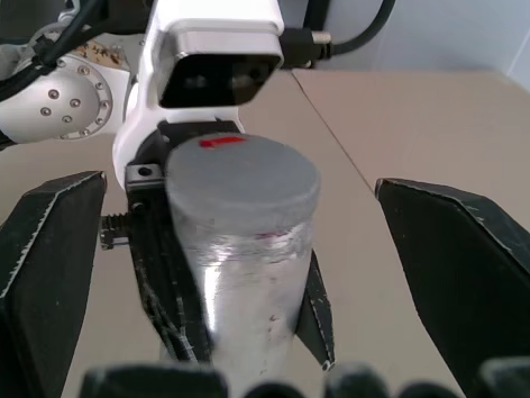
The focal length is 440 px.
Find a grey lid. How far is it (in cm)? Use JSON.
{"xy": [244, 178], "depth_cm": 12.2}
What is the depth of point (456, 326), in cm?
7.6
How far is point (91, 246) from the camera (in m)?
0.091
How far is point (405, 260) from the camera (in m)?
0.093
